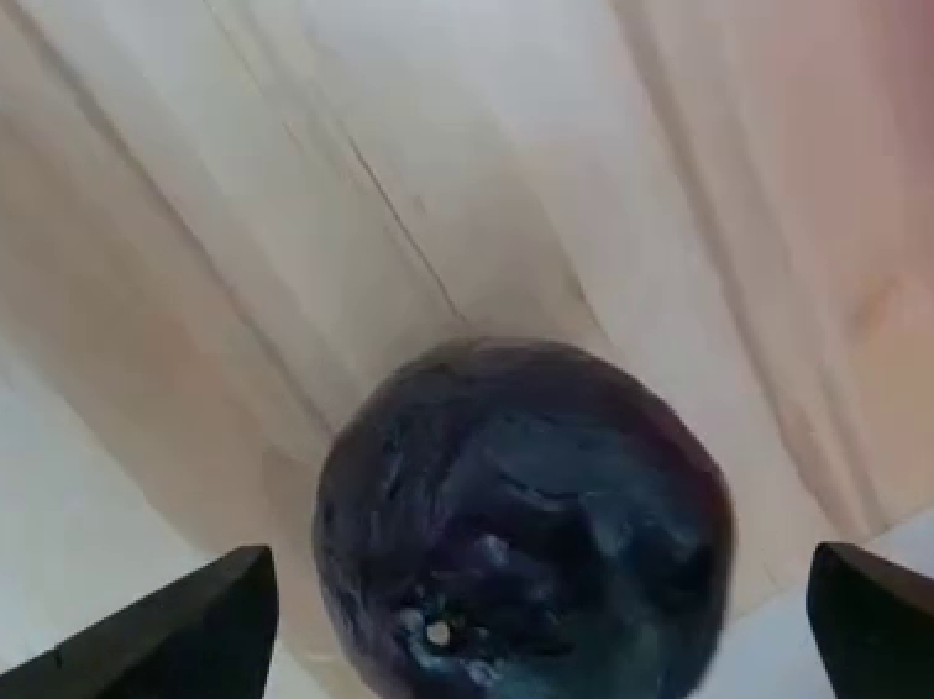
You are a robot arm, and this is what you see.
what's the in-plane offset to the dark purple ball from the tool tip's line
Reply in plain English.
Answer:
The move is 4 mm left and 3 mm up.
